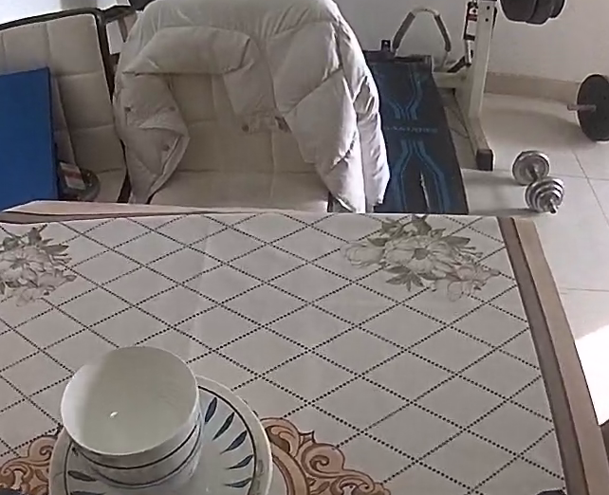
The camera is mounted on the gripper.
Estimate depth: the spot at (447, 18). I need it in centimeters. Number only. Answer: 220.9
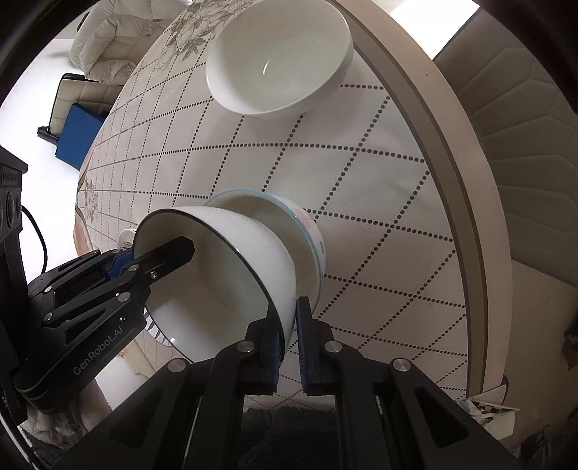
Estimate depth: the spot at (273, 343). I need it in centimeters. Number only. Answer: 8.3
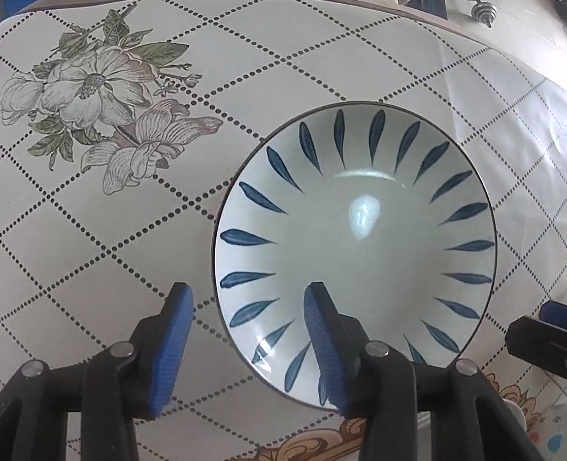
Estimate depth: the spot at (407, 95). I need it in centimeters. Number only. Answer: 20.8
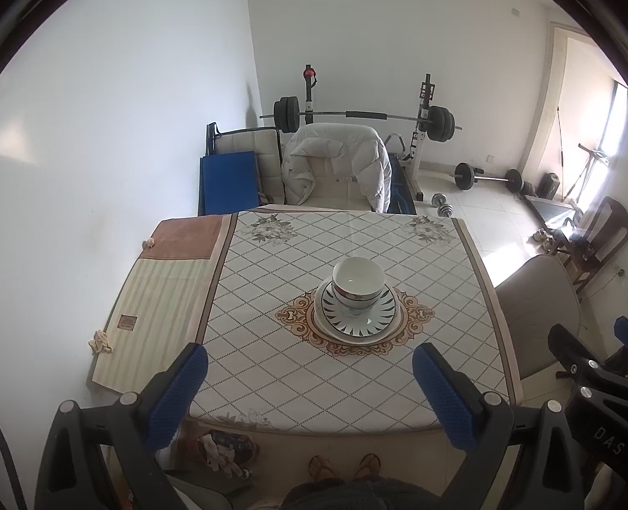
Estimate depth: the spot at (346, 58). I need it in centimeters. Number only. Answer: 173.2
